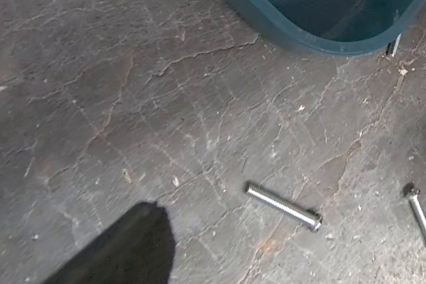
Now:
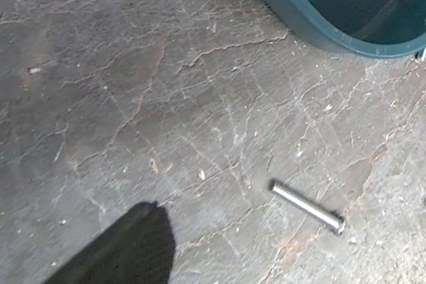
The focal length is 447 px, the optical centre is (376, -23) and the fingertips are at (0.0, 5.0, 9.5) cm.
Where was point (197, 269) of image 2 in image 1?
[174, 274]
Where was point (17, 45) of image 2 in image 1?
out of view
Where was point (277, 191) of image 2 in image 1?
[253, 193]
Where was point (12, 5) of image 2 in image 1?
out of view
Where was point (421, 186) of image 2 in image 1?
[396, 179]
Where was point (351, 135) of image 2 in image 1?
[325, 134]
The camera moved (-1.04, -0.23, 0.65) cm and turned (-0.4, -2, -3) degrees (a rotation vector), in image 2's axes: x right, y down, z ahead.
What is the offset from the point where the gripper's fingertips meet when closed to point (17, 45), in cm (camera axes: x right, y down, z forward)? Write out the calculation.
Same point in image 1: out of view, so can't triangulate
Depth by eye ≈ 19.6 cm
Right of the camera ≈ -15.8 cm
Down from the camera ≈ 2.8 cm
Offset = (right, down, depth) − fingertips = (-15.8, 2.8, 19.6) − (0.0, 5.0, 9.5) = (-15.8, -2.2, 10.1) cm
Between the fingers? no
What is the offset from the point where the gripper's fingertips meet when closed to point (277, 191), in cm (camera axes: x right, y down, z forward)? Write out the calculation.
Same point in image 1: (253, 193)
Lens distortion: small
With the camera's turn undone = (253, 193) rotated by (0.4, 2, 3) degrees = (259, 181)
Parallax in x = 259 − 277 = -18 px
Pixels from centre = 259 − 376 = -117 px
Depth = (focal length × move right − pixels from centre × move ahead) / parallax = (447 × (-1.04) − (-117) × 0.65) / (-18) = (-464.88 − (-76.05)) / (-18) = -388.83 / (-18) = 21.6 cm
Right of the camera ≈ -4.8 cm
Down from the camera ≈ 9.7 cm
Offset = (right, down, depth) − fingertips = (-4.8, 9.7, 21.6) − (0.0, 5.0, 9.5) = (-4.8, 4.7, 12.1) cm
Between the fingers? no
